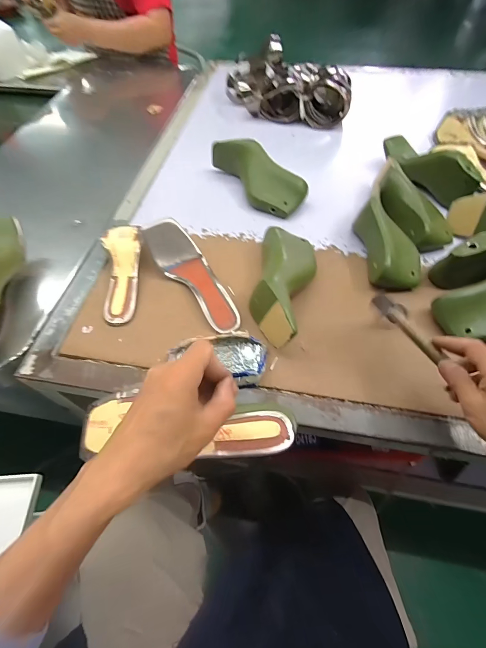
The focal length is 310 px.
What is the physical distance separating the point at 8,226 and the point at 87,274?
0.480 ft

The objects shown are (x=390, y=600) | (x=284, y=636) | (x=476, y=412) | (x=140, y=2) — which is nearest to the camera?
(x=476, y=412)

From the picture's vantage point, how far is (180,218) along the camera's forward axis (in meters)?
0.633

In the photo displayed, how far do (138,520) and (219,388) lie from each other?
0.562 feet

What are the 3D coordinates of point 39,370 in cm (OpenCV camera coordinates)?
(-29.6, 6.7, 45.3)

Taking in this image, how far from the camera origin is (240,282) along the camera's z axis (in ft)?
1.741

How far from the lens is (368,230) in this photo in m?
0.538

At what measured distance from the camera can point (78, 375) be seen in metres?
0.445

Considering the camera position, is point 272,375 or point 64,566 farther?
point 272,375

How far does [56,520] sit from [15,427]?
1.391m

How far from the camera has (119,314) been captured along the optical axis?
489 millimetres

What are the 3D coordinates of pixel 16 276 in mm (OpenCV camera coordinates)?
(-387, -81, 532)

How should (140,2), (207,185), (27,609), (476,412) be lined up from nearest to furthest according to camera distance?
(27,609), (476,412), (207,185), (140,2)

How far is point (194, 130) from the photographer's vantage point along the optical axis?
81.1 cm

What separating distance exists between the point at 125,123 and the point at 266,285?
1.251 meters

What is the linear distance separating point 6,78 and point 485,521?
1.990m

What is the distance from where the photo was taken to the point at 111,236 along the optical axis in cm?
54.7

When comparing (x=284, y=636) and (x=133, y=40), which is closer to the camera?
(x=284, y=636)

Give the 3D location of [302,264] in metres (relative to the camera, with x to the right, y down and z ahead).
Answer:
(0.097, -0.096, 0.505)

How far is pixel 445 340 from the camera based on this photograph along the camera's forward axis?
36.0 centimetres

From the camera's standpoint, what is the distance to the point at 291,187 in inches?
24.06

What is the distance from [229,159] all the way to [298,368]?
0.482 metres

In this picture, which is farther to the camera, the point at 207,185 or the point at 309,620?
the point at 207,185
